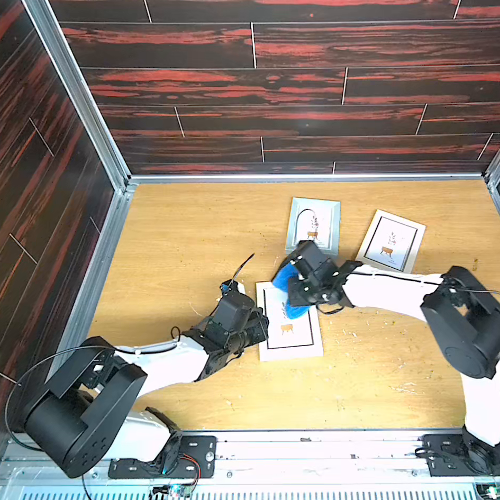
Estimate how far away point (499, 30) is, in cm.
89.6
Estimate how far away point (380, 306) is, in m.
0.634
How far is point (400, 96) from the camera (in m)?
1.025
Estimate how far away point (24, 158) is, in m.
0.805
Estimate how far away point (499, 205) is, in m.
1.223
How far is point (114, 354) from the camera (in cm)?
49.3
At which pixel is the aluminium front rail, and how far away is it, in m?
(271, 464), 0.751 m
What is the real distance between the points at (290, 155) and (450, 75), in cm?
48.4
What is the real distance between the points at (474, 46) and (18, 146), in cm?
103.8
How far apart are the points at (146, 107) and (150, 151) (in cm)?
16.8
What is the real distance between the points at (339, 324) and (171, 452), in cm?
44.6
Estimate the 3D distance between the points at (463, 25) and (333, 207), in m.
0.551
